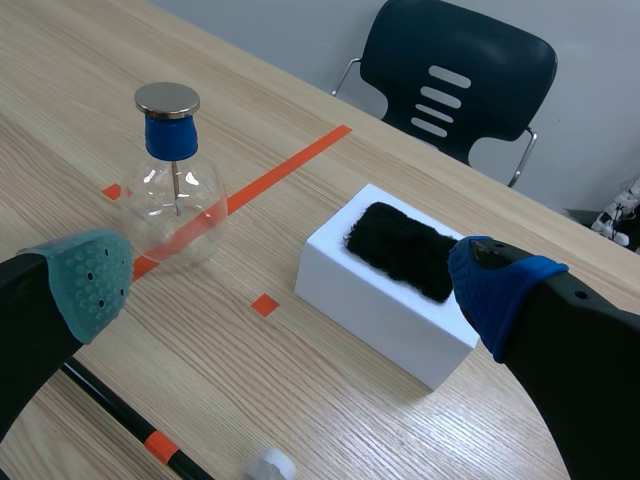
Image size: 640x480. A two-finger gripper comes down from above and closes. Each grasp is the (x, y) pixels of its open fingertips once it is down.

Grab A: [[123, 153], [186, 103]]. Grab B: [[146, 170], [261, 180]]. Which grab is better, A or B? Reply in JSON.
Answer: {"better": "A", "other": "misses"}

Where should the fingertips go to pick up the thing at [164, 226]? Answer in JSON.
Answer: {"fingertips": [[108, 132], [227, 140]]}

